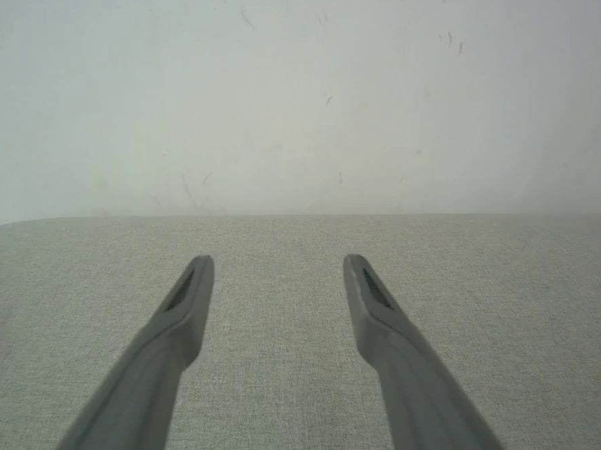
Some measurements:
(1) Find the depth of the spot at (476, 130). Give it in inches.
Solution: 21.7 in
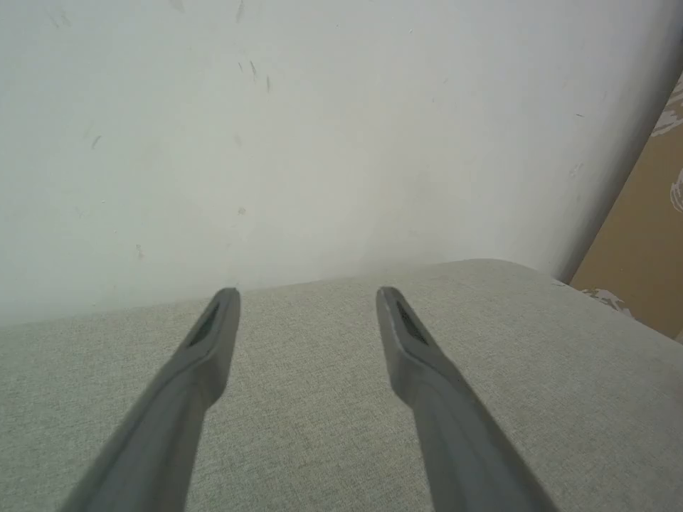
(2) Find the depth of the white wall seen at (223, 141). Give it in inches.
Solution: 16.4 in
